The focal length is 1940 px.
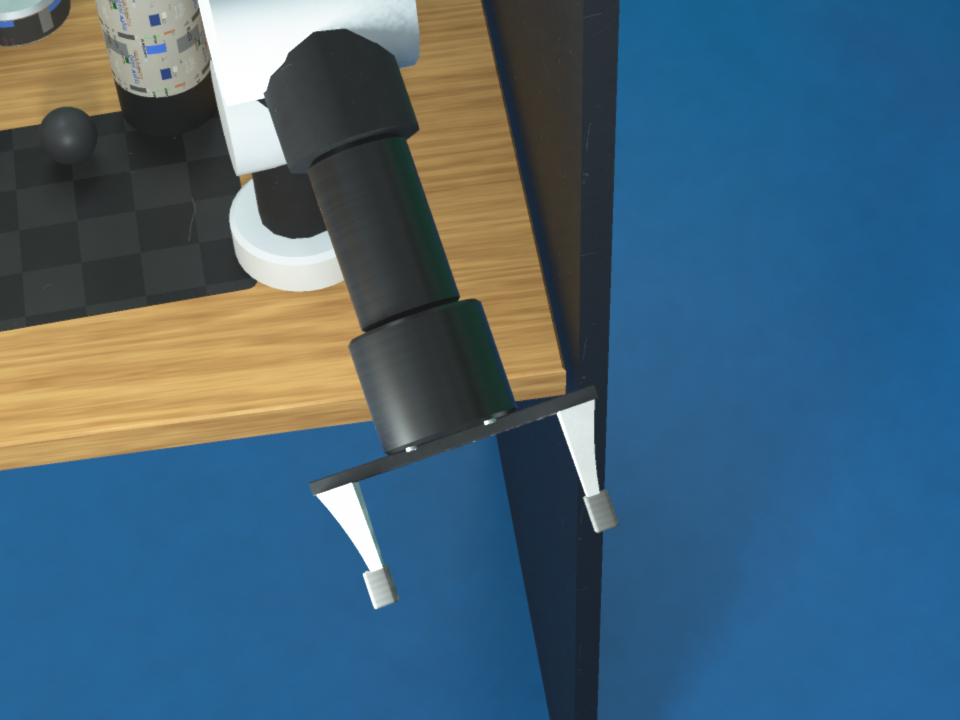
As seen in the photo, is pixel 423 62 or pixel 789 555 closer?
pixel 423 62

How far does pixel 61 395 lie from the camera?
4.286ft

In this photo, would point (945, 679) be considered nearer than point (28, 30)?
No

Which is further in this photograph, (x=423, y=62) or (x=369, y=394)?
(x=423, y=62)

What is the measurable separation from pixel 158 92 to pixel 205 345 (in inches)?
8.49

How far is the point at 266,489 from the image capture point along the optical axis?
2.120 metres

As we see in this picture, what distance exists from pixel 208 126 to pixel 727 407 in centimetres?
88.5

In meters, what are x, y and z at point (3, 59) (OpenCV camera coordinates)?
(-0.374, -0.236, 1.522)

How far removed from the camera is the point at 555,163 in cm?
127.0

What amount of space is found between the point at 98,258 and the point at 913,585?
1.009 m

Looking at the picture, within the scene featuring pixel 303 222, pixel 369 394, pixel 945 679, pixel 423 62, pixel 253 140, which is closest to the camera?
pixel 369 394

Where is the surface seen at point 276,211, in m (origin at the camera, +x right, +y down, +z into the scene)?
(-0.139, -0.102, 1.325)

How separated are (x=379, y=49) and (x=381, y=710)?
4.042 feet

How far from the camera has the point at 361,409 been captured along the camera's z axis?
1.308m

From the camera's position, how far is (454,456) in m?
2.141

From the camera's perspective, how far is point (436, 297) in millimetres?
805

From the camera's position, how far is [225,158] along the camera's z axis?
1444 mm

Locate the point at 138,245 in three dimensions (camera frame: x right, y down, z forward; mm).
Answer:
(-245, -82, 1391)

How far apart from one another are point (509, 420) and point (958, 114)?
1783mm

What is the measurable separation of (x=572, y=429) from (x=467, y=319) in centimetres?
6.3

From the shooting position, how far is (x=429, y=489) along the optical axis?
2.113 metres

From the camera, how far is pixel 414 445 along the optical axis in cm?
79.7

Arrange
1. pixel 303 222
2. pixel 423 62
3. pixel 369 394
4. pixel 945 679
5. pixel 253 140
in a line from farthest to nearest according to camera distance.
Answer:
pixel 945 679 > pixel 423 62 > pixel 303 222 > pixel 253 140 > pixel 369 394
